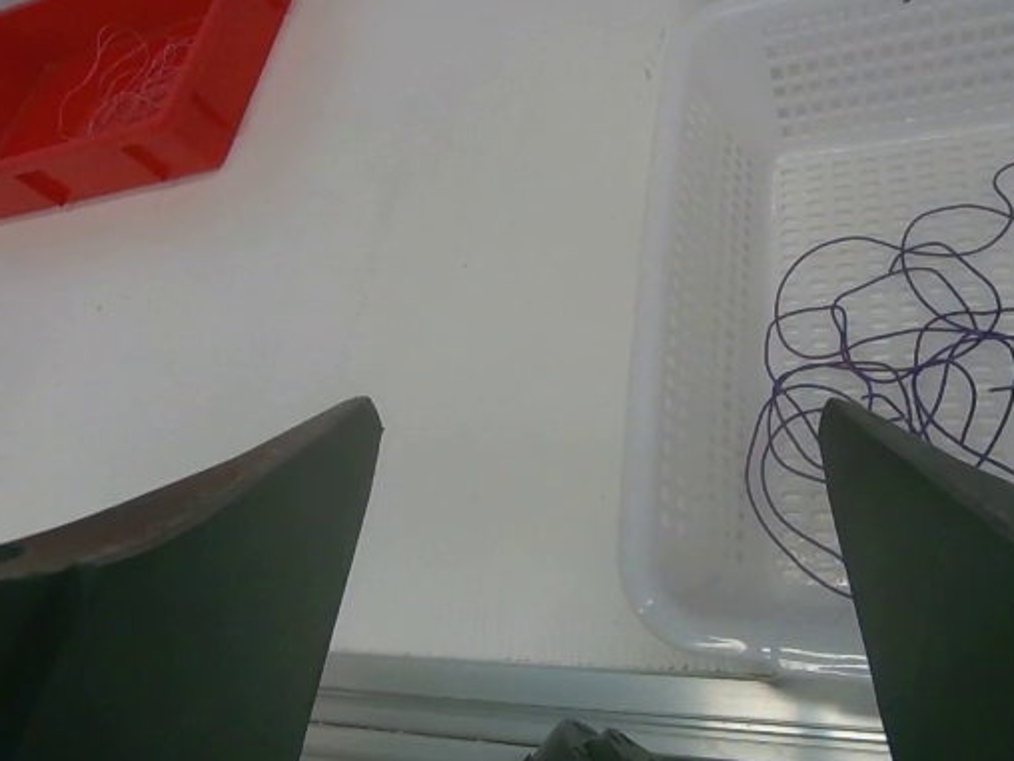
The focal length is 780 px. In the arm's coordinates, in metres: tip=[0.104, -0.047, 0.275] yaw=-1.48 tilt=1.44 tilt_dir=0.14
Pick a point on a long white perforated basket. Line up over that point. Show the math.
Long white perforated basket: at (849, 104)
Going straight down, the gripper lands at: (792, 644)
Gap right in the picture ~ 0.076 m
Gap up in the picture ~ 0.296 m
Picture right, in the arm's axes = (cos(yaw), sin(yaw)) = (cos(-1.48), sin(-1.48)) = (0.091, -0.996)
Picture up, in the arm's axes = (-sin(yaw), cos(yaw)) = (0.996, 0.091)
Move = gap right * picture right + gap up * picture up = 0.076 * (0.091, -0.996) + 0.296 * (0.996, 0.091) = (0.302, -0.049) m
New position = tip + move = (0.104, -0.047) + (0.302, -0.049) = (0.406, -0.096) m
Length of the move = sqrt(0.302**2 + (-0.049)**2) = 0.306 m
Lined up before the move (within 0.02 m)? 0.306 >= 0.02, so no
